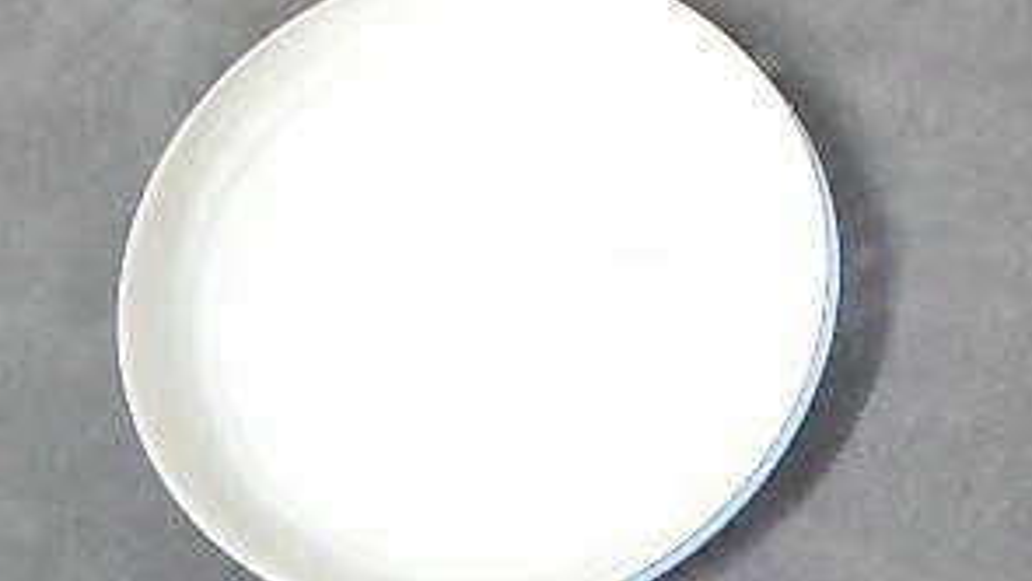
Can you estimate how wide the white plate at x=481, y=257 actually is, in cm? 20 centimeters.
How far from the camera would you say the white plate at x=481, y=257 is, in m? 0.47 meters.
